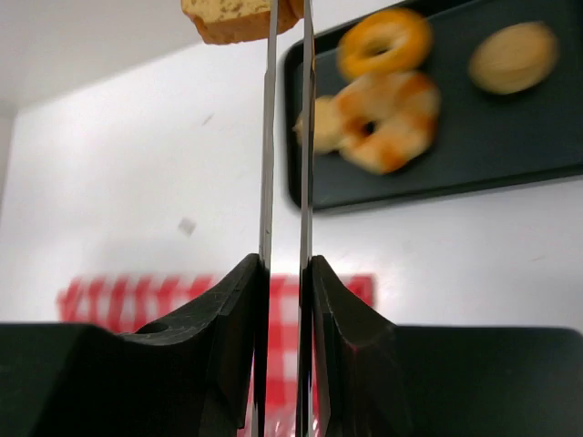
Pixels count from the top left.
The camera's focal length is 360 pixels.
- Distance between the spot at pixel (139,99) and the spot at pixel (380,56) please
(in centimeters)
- 44.3 centimeters
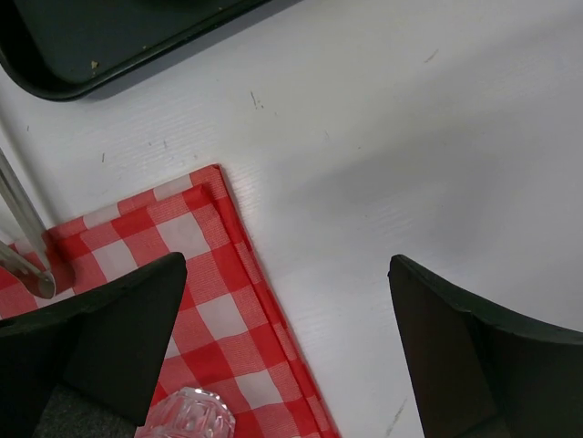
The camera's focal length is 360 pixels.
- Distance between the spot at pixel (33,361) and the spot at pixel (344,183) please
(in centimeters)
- 20.8 centimeters
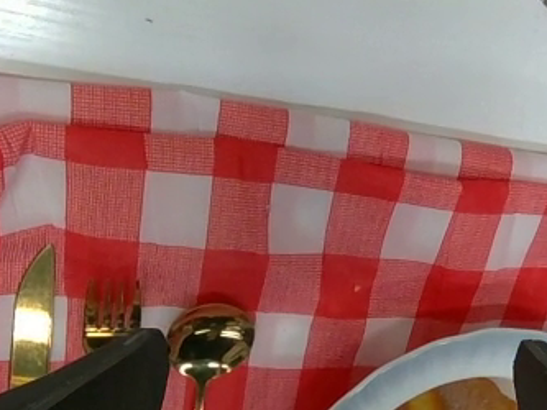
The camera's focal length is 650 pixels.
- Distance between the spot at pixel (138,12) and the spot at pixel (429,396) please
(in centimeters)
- 22.3 centimeters
